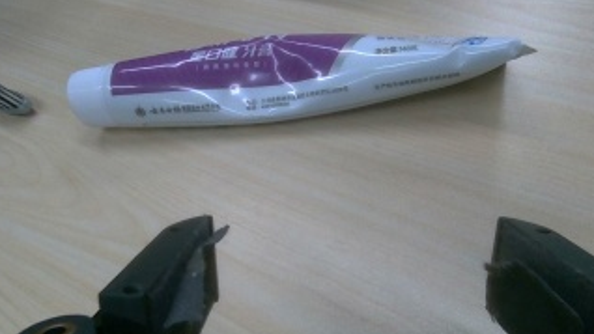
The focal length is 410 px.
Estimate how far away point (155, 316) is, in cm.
6.4
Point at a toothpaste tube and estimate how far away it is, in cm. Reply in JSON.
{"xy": [273, 77], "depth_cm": 17.5}
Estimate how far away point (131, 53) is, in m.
0.24
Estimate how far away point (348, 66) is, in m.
0.17
